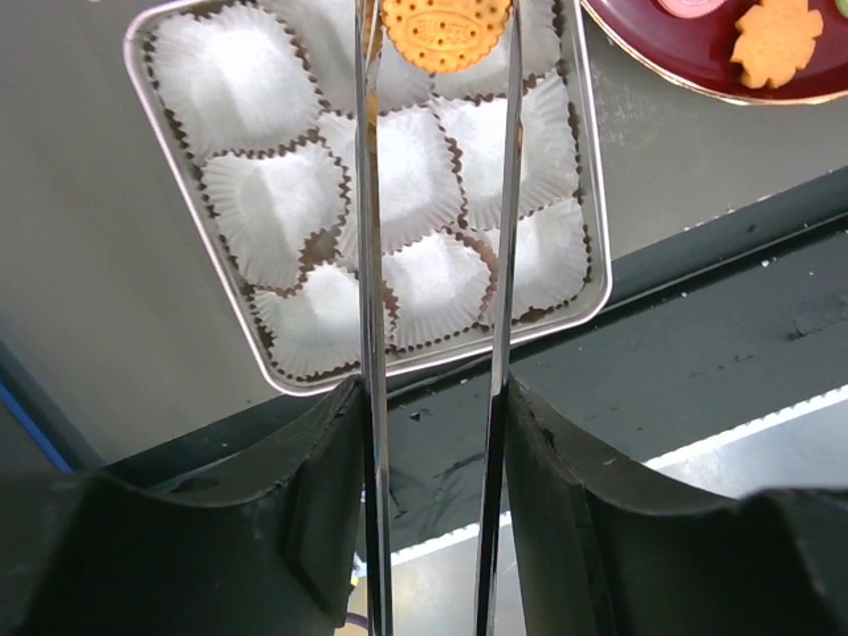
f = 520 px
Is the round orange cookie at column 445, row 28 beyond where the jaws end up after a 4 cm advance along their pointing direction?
yes

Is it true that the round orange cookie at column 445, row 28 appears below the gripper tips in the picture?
no

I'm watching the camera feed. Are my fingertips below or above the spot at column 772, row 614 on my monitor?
above

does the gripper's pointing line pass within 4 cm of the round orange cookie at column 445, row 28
no

